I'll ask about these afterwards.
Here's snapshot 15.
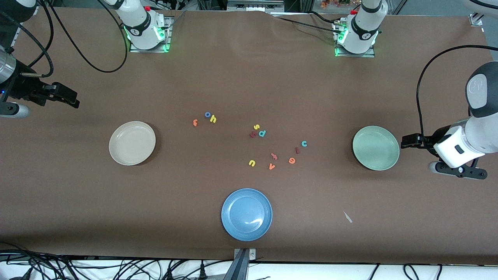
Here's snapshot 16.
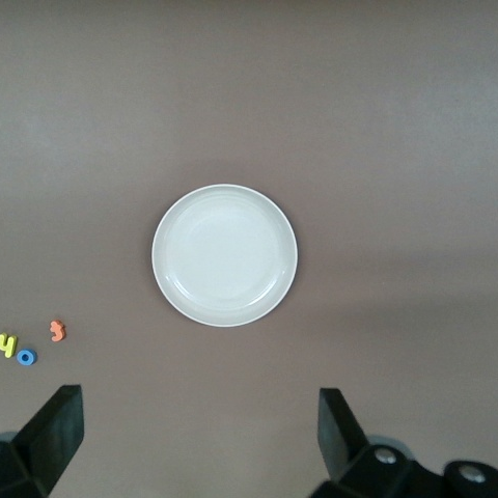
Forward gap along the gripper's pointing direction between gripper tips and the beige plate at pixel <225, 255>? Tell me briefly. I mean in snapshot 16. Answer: 0.41 m along the approach axis.
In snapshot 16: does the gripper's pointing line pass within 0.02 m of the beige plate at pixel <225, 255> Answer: Yes.
